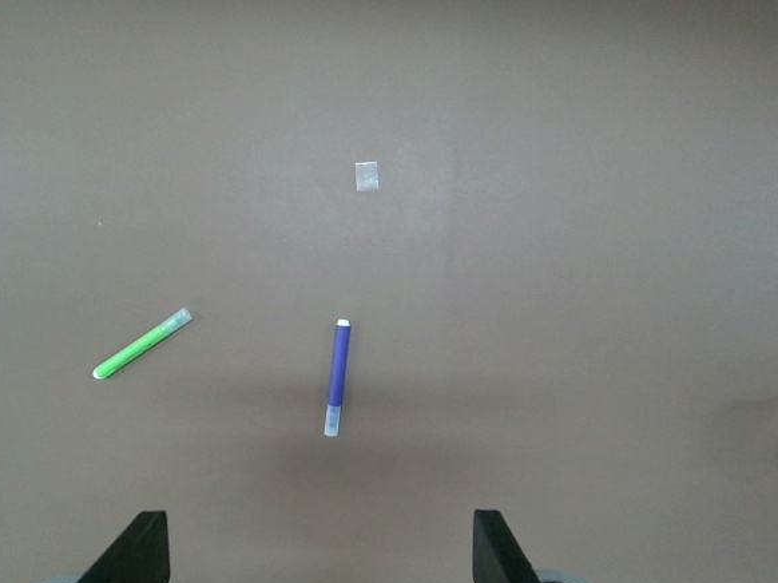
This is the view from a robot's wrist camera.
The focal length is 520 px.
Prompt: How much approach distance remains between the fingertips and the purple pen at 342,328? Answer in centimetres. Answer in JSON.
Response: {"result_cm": 40.9}

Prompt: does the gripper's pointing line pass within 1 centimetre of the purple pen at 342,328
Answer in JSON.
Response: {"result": false}

